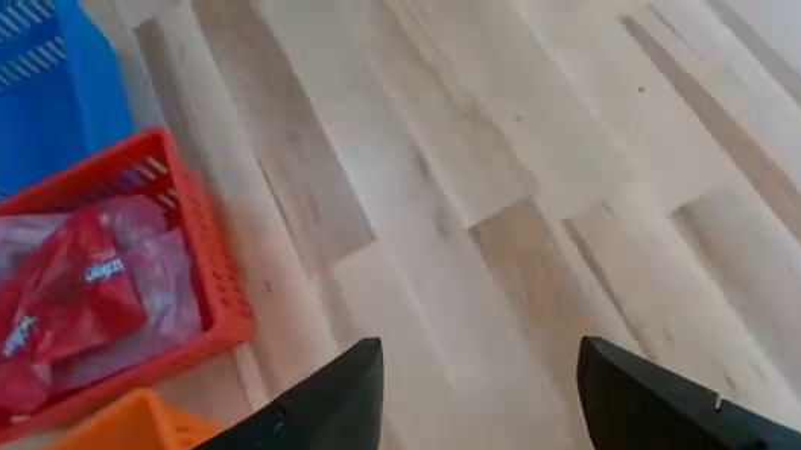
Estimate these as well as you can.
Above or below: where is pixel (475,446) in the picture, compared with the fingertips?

Below

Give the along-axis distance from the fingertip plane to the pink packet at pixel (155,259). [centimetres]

Roughly 12.4 cm

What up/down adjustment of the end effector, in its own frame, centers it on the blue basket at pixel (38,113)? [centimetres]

Up: 4.3 cm

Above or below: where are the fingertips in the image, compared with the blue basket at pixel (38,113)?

Below

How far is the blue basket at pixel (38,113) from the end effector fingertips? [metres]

Roughly 0.382 m

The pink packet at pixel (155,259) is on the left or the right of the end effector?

Left

